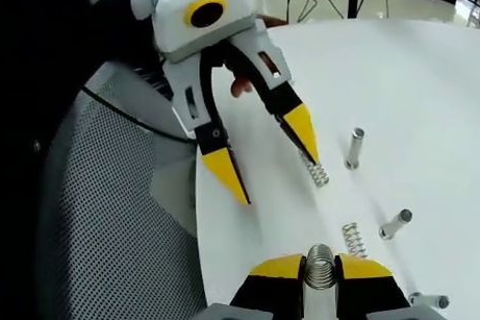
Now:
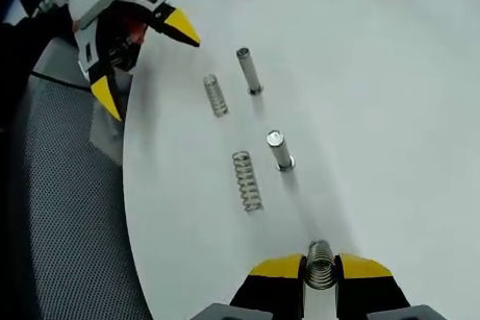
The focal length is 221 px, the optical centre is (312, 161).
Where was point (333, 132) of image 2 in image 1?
[422, 205]
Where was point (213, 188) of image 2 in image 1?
hidden
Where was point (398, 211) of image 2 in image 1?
[468, 264]
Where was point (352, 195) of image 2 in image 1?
[438, 255]
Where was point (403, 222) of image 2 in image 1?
[472, 272]
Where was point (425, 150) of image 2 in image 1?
out of view
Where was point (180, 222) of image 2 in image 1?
hidden
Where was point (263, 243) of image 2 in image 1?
hidden
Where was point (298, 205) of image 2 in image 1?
[400, 266]
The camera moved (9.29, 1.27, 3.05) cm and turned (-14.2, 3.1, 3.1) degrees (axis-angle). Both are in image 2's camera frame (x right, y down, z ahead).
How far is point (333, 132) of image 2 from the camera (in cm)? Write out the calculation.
Same point in image 1: (422, 205)
Lens distortion: too large to triangulate
Depth ≈ 20.5 cm
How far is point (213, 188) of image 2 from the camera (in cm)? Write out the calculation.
Same point in image 1: hidden, so can't triangulate
Depth ≈ 18.8 cm
